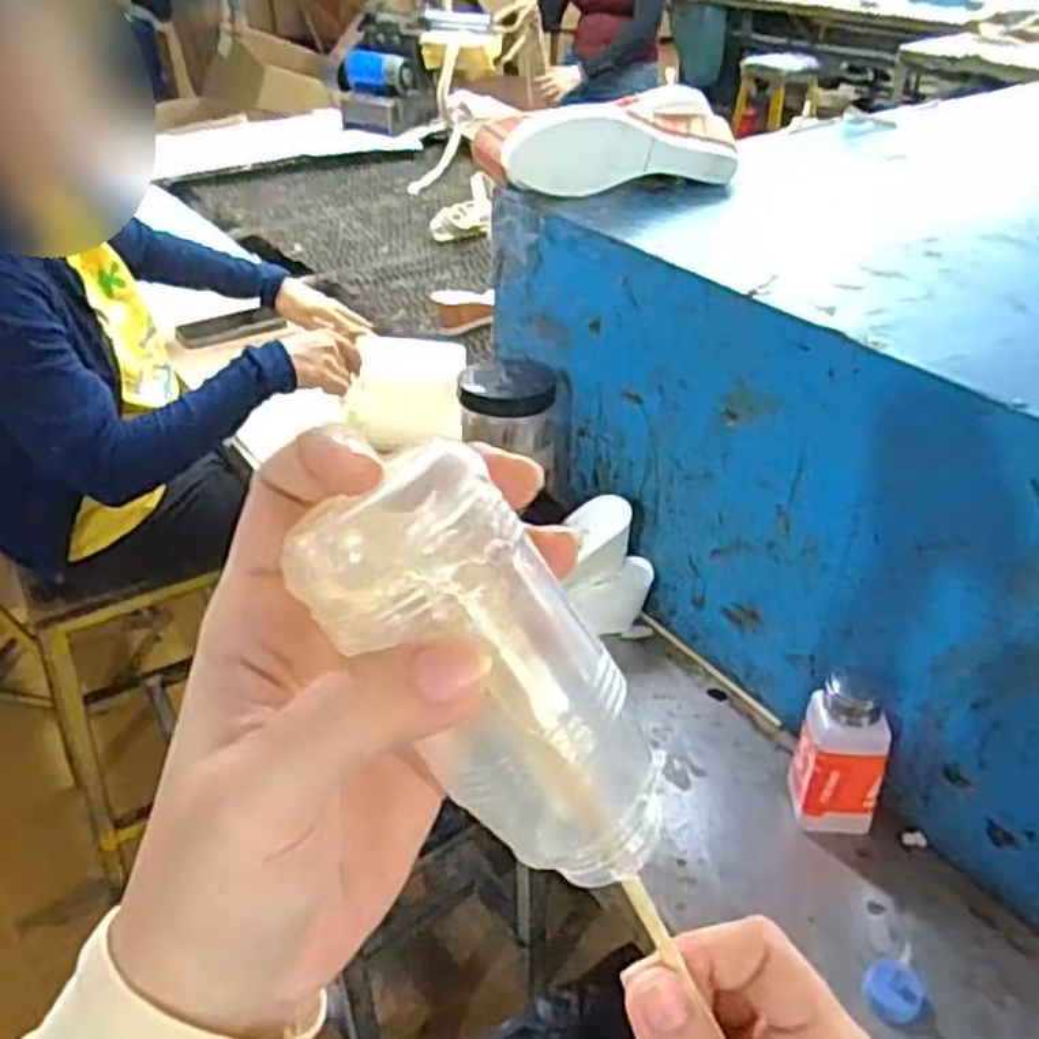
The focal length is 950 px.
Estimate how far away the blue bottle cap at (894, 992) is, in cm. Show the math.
Edges: (894, 958), (894, 1026)
Physical size parallel to the image plane ≈ 4.3 cm
Size in pixels = 1026 − 958 = 68 px
Depth = focal length × physical size / size in pixels = 950 × 4.3 / 68 = 60.1 cm
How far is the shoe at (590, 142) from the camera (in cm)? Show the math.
Edges: (471, 155), (730, 129)
Physical size parallel to the image plane ≈ 24.1 cm
Size in pixels = √((730 − 471)² + (155 − 129)²) = 260 px
Depth = focal length × physical size / size in pixels = 950 × 24.1 / 260 = 88.1 cm
